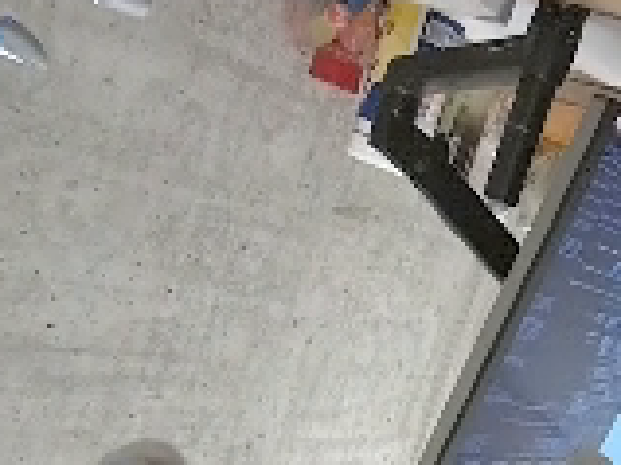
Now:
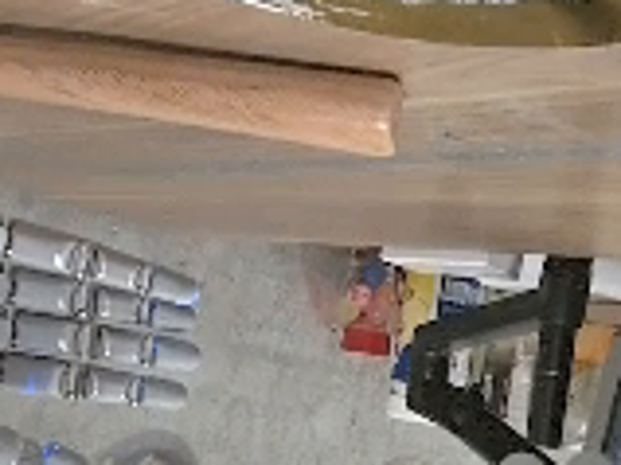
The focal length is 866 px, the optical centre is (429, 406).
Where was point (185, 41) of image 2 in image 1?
out of view
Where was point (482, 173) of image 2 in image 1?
out of view
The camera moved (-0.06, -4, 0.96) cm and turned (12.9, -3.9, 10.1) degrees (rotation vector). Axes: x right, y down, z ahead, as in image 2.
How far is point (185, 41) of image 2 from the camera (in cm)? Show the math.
Match in image 1: out of view, so can't triangulate
Depth by eye ≈ 38.7 cm
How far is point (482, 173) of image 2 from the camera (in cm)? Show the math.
Match in image 1: out of view, so can't triangulate
Depth by eye ≈ 51.9 cm
